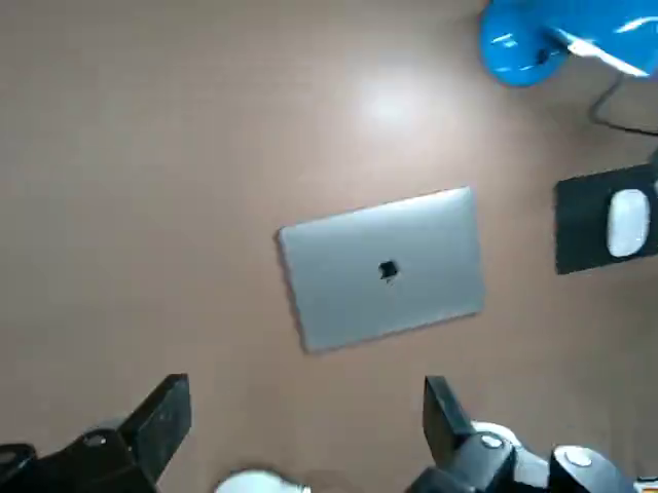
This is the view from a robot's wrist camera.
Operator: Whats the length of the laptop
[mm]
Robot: Roughly 301 millimeters.
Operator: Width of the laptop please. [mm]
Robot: About 205 millimeters across.
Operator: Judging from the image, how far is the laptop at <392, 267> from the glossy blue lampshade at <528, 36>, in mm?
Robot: Roughly 384 millimeters.
